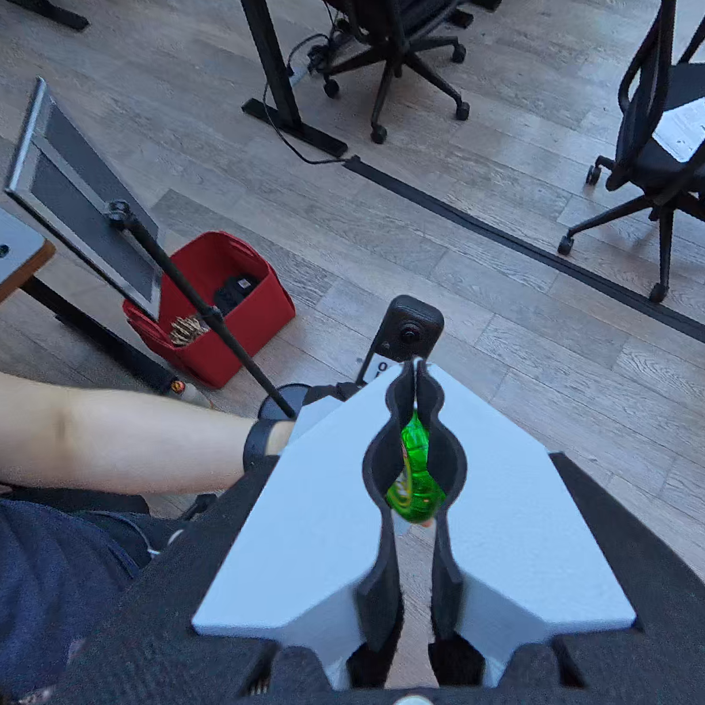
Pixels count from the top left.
extra depth of the spot at x=701, y=54 over the spot at x=180, y=326: 0.4 m.
farther one between the spot at x=313, y=342 and the spot at x=377, y=77: The spot at x=377, y=77.
depth of the spot at x=550, y=99: 2.1 m.
